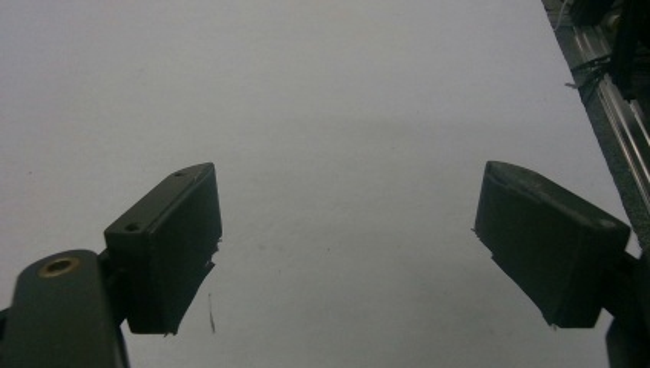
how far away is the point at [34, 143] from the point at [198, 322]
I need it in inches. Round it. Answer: roughly 6 inches
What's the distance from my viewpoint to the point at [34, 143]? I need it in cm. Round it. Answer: roughly 18 centimeters
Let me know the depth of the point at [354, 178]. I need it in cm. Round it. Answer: roughly 15 centimeters
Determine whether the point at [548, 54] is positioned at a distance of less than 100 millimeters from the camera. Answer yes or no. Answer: no
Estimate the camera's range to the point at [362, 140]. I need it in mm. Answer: roughly 164 millimeters
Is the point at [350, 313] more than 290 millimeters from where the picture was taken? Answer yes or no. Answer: no
